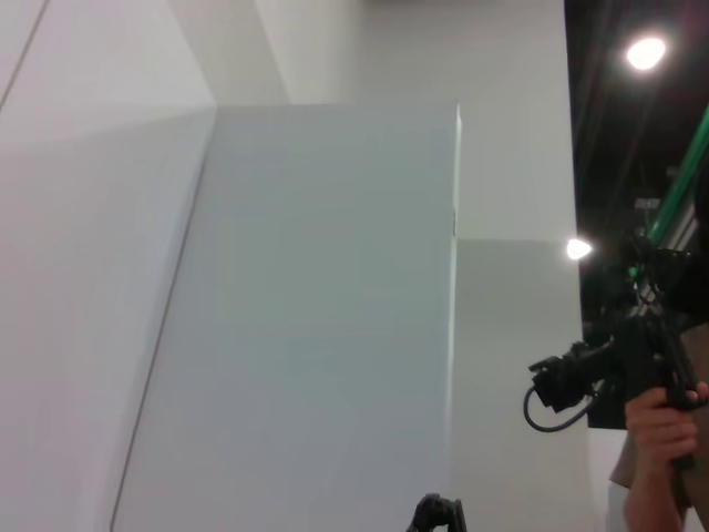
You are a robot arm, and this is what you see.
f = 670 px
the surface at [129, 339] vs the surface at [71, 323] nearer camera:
The surface at [71, 323]
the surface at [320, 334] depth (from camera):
82.3 centimeters
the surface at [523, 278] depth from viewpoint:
179.2 centimeters
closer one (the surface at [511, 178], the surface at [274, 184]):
The surface at [274, 184]
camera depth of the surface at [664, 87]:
359.5 centimeters
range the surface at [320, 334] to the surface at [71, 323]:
28.7 centimeters
